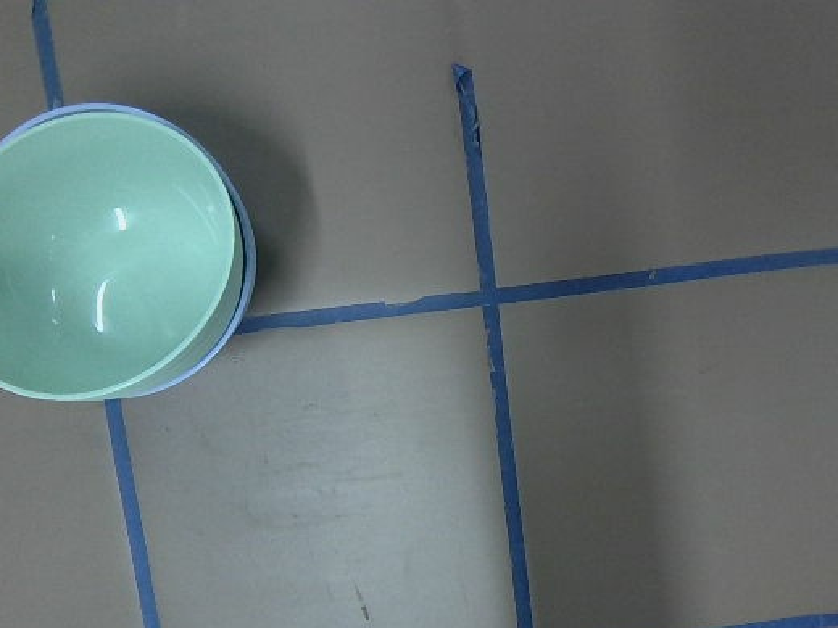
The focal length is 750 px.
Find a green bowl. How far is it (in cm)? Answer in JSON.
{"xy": [91, 274], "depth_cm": 44.8}
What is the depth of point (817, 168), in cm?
45.3
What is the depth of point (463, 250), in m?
0.457
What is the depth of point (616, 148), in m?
0.448
